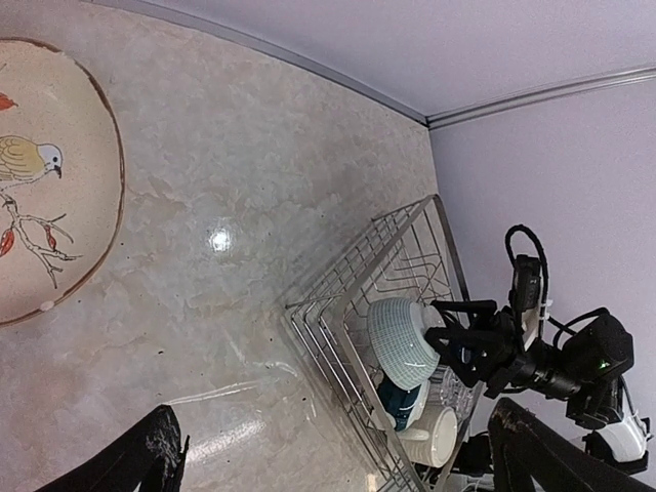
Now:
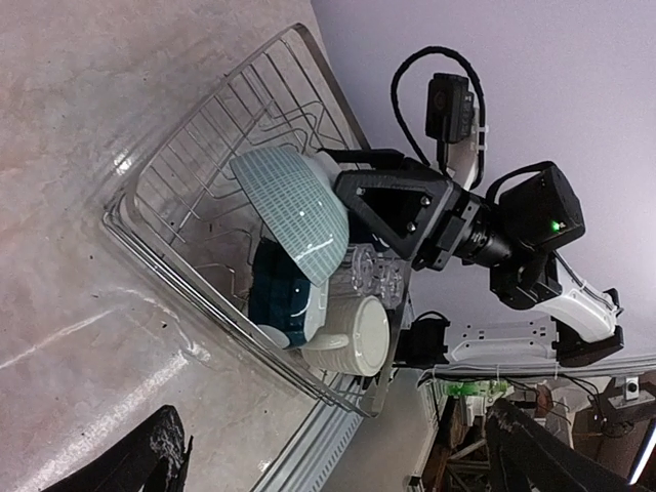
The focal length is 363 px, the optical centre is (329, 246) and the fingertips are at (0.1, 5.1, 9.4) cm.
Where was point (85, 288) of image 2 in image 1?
[262, 360]
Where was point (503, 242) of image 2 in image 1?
[566, 379]
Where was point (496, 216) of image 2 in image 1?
[558, 360]
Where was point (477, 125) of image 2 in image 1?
[540, 301]
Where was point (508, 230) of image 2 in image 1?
[569, 370]
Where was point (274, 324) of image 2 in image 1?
[390, 411]
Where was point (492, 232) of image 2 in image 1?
[555, 372]
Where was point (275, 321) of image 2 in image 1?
[392, 409]
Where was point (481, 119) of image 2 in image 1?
[543, 297]
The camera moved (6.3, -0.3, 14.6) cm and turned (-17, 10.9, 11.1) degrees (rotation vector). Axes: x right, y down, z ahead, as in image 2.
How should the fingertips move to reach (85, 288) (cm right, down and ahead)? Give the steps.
Match in image 1: (262, 360)
Lens distortion: too large to triangulate
Estimated depth: about 24.9 cm
Right of the camera: about -19.9 cm
Down from the camera: about 3.4 cm
From the fingertips = (right, down, depth) - fingertips = (-19.9, 3.4, 24.9) - (0.1, 5.1, 9.4) = (-20.0, -1.7, 15.5) cm
If I closed now, would that point be between the fingertips? no
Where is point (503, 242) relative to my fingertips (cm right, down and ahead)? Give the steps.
Match in image 1: (566, 379)
Lens distortion: too large to triangulate
Estimated depth: about 30.5 cm
Right of the camera: about 15.9 cm
Down from the camera: about -0.4 cm
From the fingertips = (right, down, depth) - fingertips = (15.9, -0.4, 30.5) - (0.1, 5.1, 9.4) = (15.8, -5.5, 21.1) cm
If I closed now, would that point be between the fingertips? no
